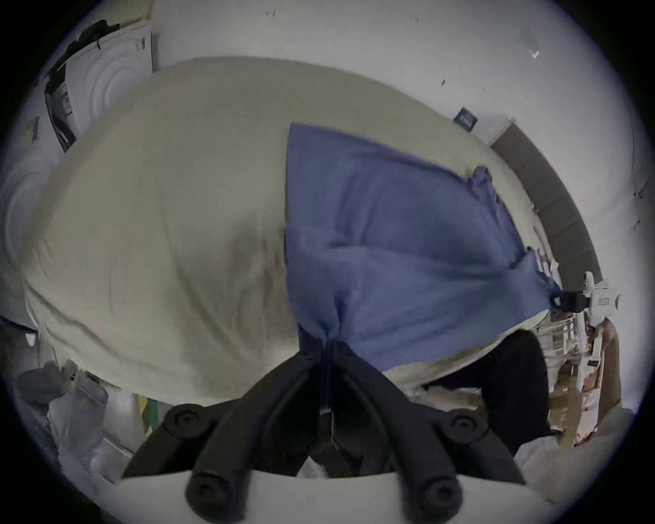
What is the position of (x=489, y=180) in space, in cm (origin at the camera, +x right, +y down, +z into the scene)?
(45.7, -23.4, 38.8)

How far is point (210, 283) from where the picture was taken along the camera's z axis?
0.16m

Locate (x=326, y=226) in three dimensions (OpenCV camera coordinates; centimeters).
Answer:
(-0.1, -4.1, 21.1)

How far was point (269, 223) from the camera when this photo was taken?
0.649 ft

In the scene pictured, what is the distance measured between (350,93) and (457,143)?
0.45 m

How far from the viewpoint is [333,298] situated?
186mm

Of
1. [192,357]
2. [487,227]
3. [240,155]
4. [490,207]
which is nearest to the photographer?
[192,357]

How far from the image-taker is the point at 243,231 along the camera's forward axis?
186mm

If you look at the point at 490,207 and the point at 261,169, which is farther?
the point at 490,207

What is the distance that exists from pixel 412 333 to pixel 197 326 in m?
0.23

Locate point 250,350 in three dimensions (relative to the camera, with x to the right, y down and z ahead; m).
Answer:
(-0.068, 0.077, 0.150)

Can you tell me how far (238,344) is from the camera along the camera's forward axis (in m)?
0.15

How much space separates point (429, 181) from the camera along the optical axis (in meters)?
0.30

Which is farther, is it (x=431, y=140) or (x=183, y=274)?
(x=431, y=140)

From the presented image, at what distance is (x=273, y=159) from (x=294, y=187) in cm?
6.1

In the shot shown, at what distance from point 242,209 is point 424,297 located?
0.24 m

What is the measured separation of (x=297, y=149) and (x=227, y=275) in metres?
0.20

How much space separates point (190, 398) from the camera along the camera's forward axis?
0.12 meters

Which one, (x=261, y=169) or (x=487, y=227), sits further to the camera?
(x=487, y=227)

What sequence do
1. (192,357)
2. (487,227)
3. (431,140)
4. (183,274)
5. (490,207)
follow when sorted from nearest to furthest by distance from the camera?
1. (192,357)
2. (183,274)
3. (487,227)
4. (490,207)
5. (431,140)

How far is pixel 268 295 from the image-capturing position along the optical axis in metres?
0.17

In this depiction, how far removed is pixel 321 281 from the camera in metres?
0.19

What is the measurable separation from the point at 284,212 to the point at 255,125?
193 mm
